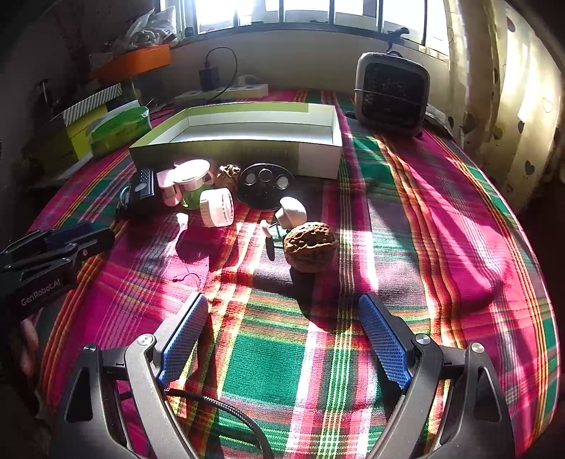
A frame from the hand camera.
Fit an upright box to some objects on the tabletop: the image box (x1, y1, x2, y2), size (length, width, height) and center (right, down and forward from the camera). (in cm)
- brown walnut: [283, 222, 339, 273], [3.0, 2.0, 2.7], [1.6, 1.4, 12.5] cm

